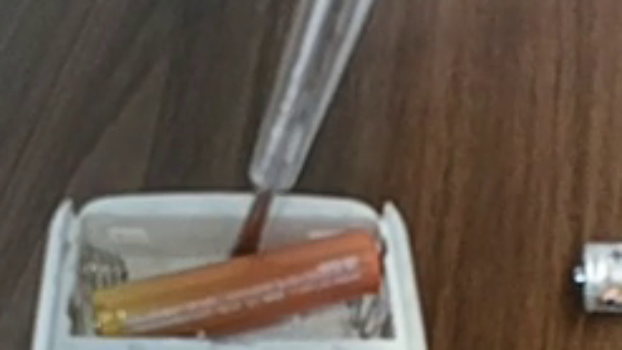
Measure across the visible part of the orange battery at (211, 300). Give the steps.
Physical size ~ 4.2 cm
Endpoints: (95, 327), (380, 262)
Size in pixels = sqrt((380 - 95)**2 + (327 - 262)**2) = 292 px
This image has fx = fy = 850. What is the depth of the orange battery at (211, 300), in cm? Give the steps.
Distance from the camera = focal length * physical size / size in pixels = 850 * 4.2 / 292 = 12.2 cm
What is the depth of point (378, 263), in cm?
12.1
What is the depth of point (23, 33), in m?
0.22
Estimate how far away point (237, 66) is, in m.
0.17
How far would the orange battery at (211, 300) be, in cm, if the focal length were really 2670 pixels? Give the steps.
Distance from the camera = focal length * physical size / size in pixels = 2670 * 4.2 / 292 = 38.4 cm
